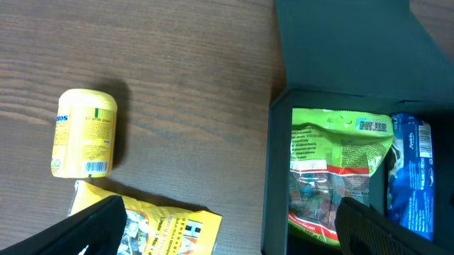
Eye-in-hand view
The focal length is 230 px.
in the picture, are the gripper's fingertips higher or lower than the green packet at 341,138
lower
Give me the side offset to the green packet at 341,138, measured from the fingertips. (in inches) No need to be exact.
right by 5 inches
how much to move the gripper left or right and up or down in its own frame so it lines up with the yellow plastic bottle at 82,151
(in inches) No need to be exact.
left by 6 inches, then down by 2 inches
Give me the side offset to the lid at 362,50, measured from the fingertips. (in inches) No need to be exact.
right by 6 inches
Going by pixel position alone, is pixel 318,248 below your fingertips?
yes
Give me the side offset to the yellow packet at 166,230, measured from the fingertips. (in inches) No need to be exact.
left by 3 inches
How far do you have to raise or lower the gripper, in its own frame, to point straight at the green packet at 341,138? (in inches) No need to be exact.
down by 2 inches
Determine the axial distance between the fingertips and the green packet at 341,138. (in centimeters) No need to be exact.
16 centimeters
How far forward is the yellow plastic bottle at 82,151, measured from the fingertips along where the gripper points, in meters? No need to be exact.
0.13 meters
